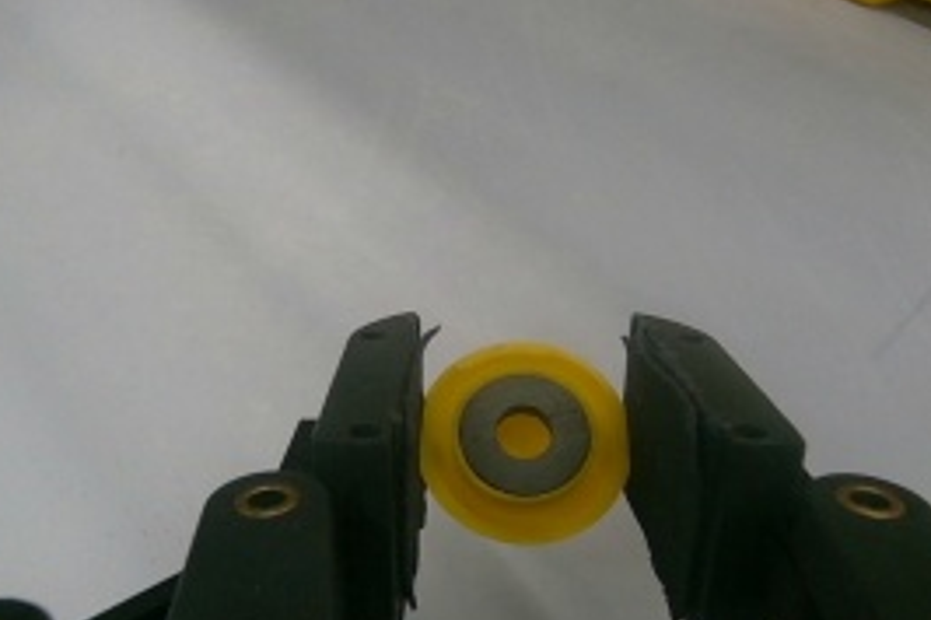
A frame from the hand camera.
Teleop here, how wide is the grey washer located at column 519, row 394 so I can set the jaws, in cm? 1.5 centimetres.
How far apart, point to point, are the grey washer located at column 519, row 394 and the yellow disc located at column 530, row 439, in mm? 6 millimetres.
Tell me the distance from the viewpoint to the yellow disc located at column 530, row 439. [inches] 3.6 inches.
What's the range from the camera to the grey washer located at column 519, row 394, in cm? 9.1 centimetres.
